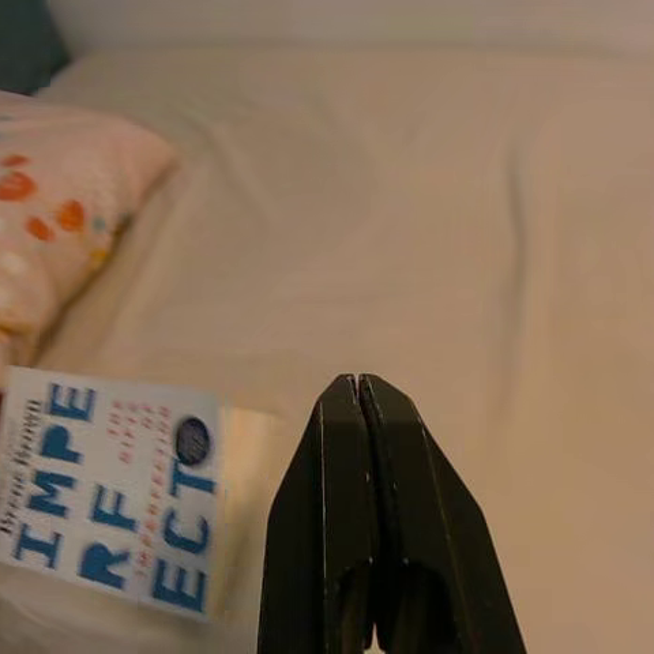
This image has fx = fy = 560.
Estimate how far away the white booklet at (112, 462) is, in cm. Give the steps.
True span ≈ 14.1 cm
Endpoints: (92, 588), (125, 383)
Span in the image = sqrt((125 - 92)^2 + (588 - 383)^2) = 208 px
Depth = focal length * true span / span in the image = 560 * 14.1 / 208 = 38.0 cm
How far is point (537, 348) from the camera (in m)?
0.444
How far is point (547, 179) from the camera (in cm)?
59.2
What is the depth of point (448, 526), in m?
0.071
